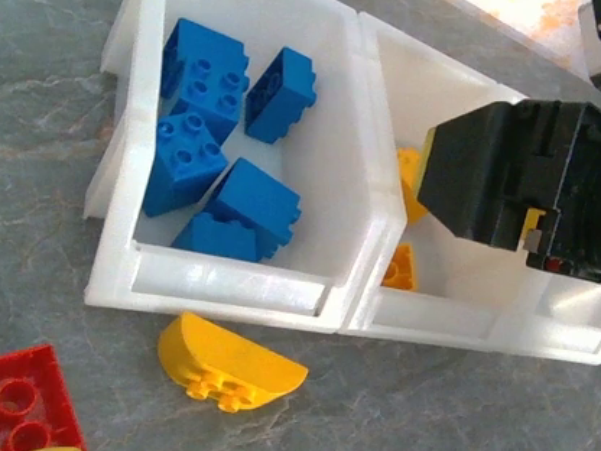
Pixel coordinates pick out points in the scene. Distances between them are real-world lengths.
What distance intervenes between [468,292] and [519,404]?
0.09m

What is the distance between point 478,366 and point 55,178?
10.87 inches

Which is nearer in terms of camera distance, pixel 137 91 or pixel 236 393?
pixel 137 91

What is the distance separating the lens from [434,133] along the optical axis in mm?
262

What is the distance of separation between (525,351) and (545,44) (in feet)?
1.62

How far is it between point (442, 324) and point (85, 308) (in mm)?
184

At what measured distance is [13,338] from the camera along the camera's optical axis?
237 mm

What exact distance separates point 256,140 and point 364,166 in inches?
3.91

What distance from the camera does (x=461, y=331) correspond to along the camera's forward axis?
32.1 centimetres

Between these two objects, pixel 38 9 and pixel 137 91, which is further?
pixel 38 9

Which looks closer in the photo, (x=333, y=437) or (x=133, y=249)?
(x=133, y=249)

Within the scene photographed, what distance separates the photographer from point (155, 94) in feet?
0.76

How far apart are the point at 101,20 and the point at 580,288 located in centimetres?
37.4

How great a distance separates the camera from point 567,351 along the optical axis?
0.37 metres

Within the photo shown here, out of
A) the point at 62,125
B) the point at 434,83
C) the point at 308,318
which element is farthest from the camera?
the point at 434,83

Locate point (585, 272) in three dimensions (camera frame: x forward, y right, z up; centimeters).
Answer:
(23.1, 12.2, -2.0)

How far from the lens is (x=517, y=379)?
1.255 ft

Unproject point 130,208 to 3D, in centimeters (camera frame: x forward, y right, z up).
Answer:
(22.4, -6.4, 0.6)

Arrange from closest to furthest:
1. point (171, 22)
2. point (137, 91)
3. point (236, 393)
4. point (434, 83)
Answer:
point (137, 91), point (236, 393), point (171, 22), point (434, 83)

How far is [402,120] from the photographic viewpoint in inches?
15.85

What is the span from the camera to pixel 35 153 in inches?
11.02

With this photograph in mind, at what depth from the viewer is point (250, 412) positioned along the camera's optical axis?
10.71 inches

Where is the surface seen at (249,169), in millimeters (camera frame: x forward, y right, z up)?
(298, -26, 28)
